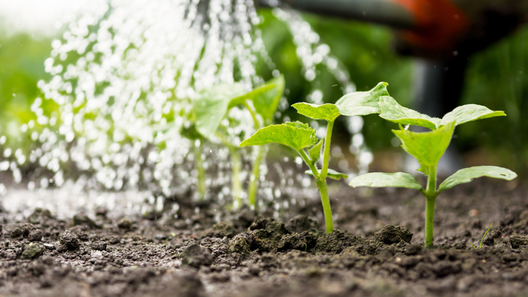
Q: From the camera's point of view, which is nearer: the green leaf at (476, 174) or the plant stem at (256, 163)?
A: the green leaf
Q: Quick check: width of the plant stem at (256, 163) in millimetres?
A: 6 millimetres
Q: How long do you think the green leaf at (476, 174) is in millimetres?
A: 44 millimetres
